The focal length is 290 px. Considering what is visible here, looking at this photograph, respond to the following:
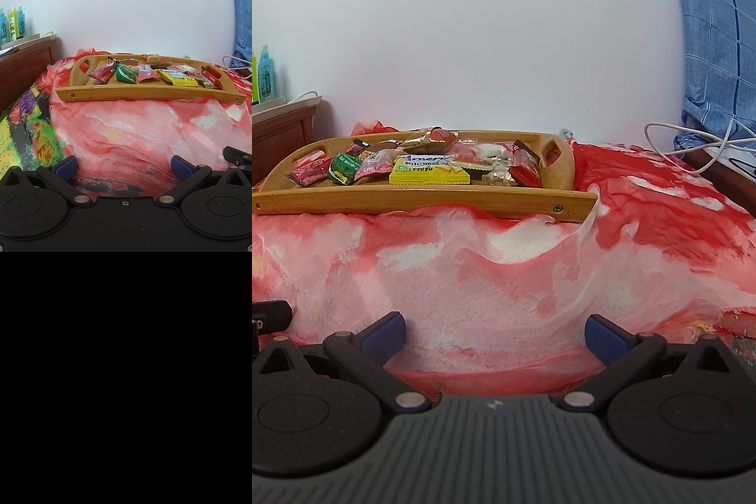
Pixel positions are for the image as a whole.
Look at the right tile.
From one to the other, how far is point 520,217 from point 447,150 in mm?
174

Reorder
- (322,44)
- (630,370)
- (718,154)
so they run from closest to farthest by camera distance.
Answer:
(630,370) < (718,154) < (322,44)

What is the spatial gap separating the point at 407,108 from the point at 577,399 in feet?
2.439

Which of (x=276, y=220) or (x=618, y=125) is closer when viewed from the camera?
(x=276, y=220)

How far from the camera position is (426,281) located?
0.181 m

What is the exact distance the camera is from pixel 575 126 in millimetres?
654

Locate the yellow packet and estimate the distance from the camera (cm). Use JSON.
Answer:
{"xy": [429, 173], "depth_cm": 26.2}

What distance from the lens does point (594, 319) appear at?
12.2 centimetres

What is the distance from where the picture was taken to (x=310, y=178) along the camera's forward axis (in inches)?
10.99

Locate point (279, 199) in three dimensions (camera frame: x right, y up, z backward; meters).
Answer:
(-0.234, 0.054, -0.232)

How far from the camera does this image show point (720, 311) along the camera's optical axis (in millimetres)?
158

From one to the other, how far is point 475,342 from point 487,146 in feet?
0.866

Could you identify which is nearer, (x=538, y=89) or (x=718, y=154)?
(x=718, y=154)

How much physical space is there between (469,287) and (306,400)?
0.132 metres

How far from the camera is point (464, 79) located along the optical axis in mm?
596

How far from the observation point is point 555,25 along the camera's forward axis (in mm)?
512

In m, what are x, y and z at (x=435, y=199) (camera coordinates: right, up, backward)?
(-0.056, 0.043, -0.230)

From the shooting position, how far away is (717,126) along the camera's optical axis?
1.630 ft
